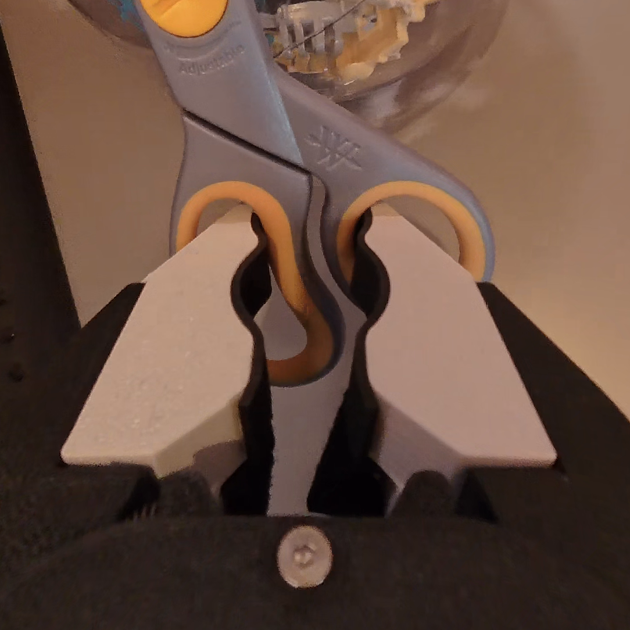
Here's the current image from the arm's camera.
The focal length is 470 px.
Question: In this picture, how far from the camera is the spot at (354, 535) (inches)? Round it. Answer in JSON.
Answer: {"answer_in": 2}

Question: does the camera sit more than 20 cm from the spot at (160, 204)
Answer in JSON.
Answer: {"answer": true}

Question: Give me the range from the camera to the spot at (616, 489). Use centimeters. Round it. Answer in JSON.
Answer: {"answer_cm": 7}

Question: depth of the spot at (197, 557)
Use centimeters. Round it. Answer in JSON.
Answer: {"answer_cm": 5}

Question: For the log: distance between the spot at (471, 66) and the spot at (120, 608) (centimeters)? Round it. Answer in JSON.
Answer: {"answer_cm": 24}

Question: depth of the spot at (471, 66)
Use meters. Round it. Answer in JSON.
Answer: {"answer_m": 0.21}

